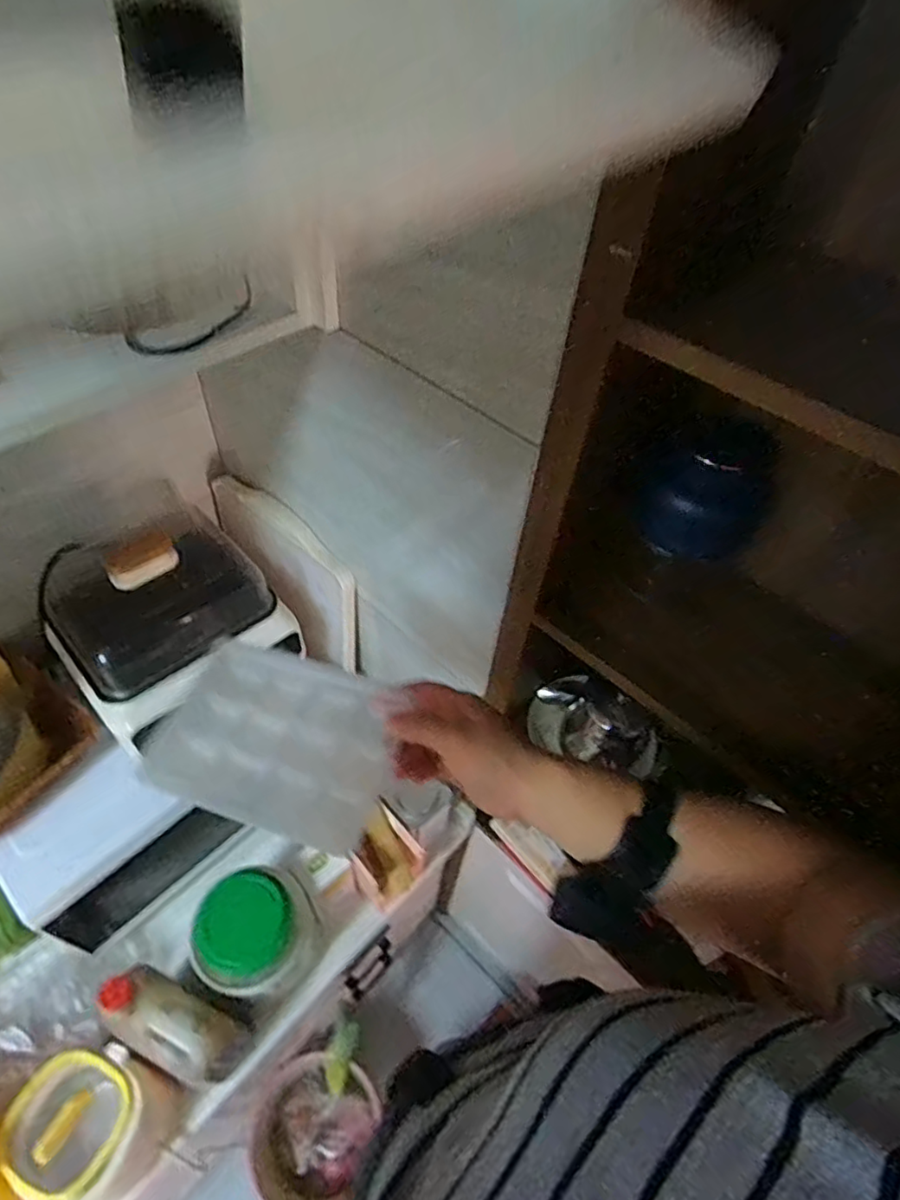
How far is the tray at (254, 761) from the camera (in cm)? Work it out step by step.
Edges: (177, 704), (397, 781)
Actual size ≈ 17.8 cm
Size in pixels = sqrt((397 - 177)^2 + (781 - 704)^2) = 233 px
Focal length ≈ 610 px
Distance from the camera = focal length * actual size / size in pixels = 610 * 17.8 / 233 = 46.6 cm
